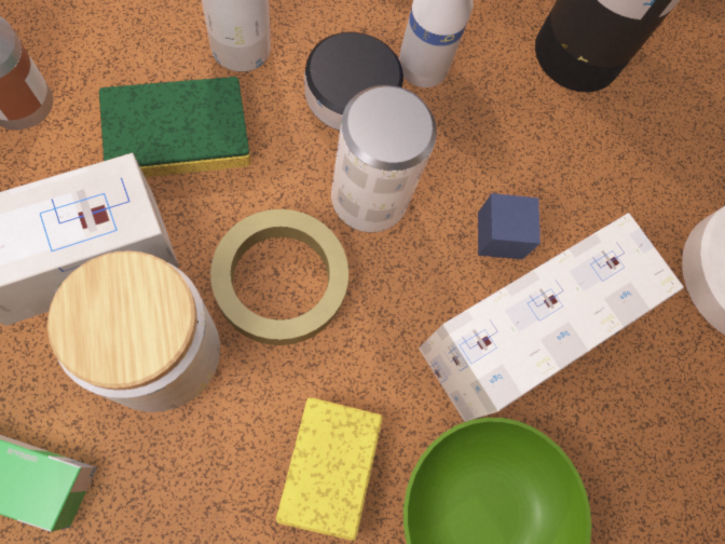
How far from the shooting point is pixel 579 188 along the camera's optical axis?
567 millimetres

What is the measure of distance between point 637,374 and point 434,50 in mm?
320

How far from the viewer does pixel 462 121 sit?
0.575 m

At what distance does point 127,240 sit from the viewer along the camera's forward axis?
1.416 feet

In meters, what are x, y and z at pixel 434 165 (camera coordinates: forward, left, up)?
(0.558, -0.064, 0.095)

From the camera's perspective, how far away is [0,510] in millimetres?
406

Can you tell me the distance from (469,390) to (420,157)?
166 millimetres

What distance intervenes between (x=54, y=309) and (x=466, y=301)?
0.306 meters

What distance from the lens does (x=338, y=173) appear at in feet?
1.552

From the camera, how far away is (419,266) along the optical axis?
52.8 cm

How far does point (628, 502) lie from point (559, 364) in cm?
15.2

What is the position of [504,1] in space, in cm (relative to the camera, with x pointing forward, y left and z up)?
(62.3, -14.2, 26.9)

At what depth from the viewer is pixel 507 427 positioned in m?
0.461

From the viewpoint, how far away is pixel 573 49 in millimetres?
556

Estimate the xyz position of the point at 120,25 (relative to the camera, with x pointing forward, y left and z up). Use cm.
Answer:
(56.7, 21.5, 22.0)

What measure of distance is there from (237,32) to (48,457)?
1.130 feet

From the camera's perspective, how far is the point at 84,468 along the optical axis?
0.427 meters

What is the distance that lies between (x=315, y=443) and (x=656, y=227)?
1.183 feet
